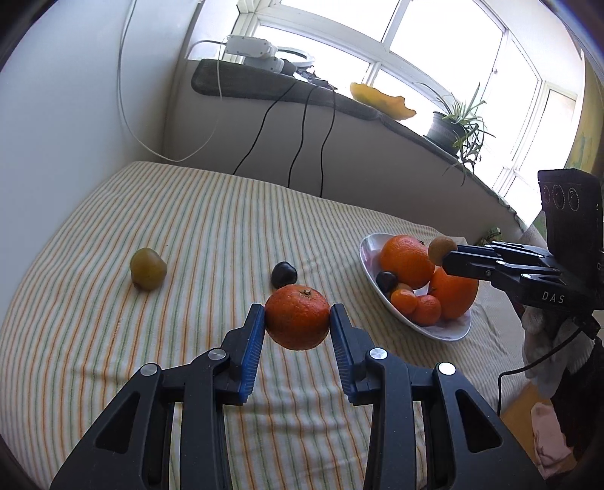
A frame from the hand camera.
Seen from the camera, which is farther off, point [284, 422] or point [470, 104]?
point [470, 104]
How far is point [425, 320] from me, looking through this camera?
207 mm
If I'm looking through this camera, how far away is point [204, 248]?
221 mm
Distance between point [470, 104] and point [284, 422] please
891 mm
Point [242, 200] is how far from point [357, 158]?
343 mm
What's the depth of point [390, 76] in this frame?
979 mm
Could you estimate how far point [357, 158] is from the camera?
521 mm
